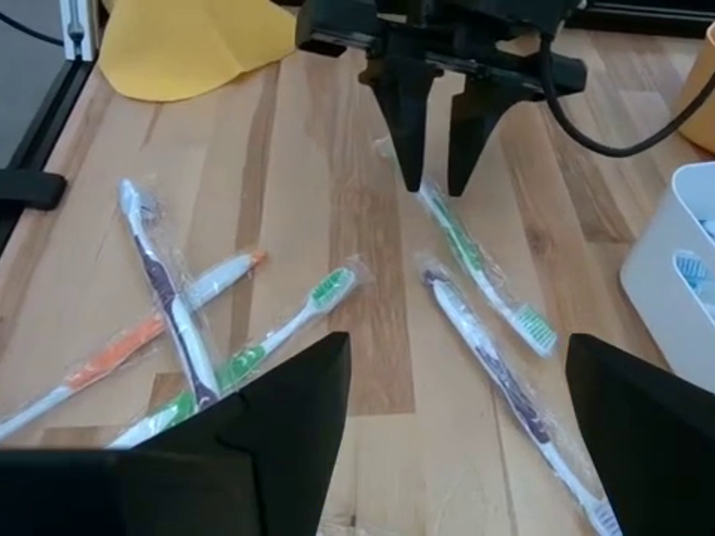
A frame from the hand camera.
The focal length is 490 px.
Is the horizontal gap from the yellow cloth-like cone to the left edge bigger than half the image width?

no

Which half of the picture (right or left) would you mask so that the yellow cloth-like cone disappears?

left

